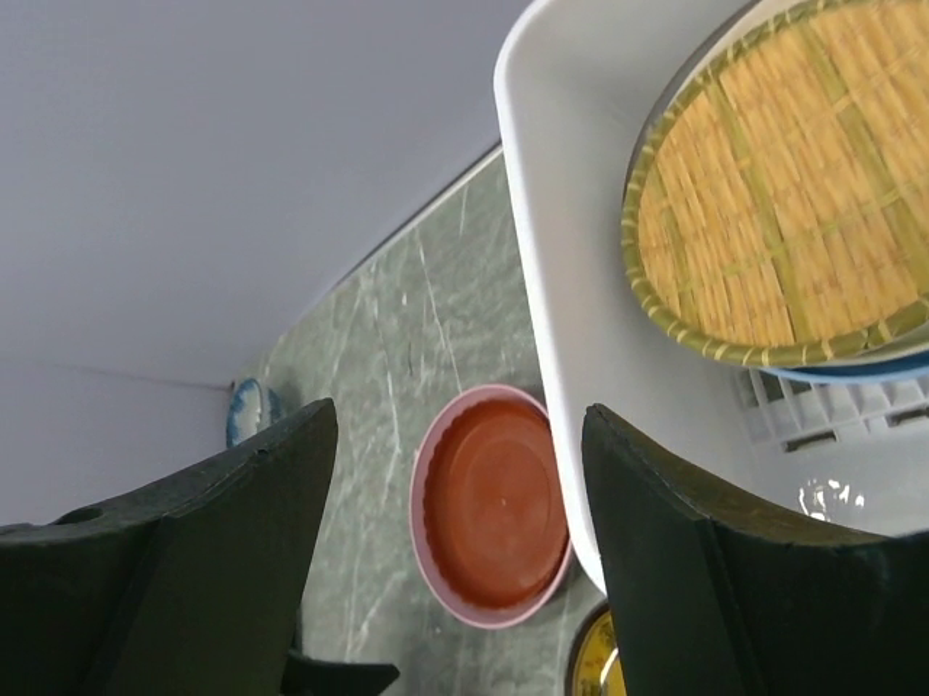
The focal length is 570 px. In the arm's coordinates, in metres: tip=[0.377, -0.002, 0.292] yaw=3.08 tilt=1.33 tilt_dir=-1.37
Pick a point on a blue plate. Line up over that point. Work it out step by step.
Blue plate: at (857, 373)
Spot straight below the gripper: (812, 487)
Error right in the image ~ 0.054 m
Error up in the image ~ 0.035 m
Image right, in the arm's axes = (cos(yaw), sin(yaw)) = (cos(3.08), sin(3.08)) = (-0.998, 0.062)
Image up, in the arm's axes = (-sin(yaw), cos(yaw)) = (-0.062, -0.998)
Move = error right * image right + error up * image up = 0.054 * (-0.998, 0.062) + 0.035 * (-0.062, -0.998) = (-0.056, -0.032) m
New position = tip + move = (0.377, -0.002) + (-0.056, -0.032) = (0.321, -0.034) m
Distance to move = sqrt((-0.056)**2 + (-0.032)**2) = 0.064 m
Lined up already (within 0.02 m)? 0.064 >= 0.02, so no
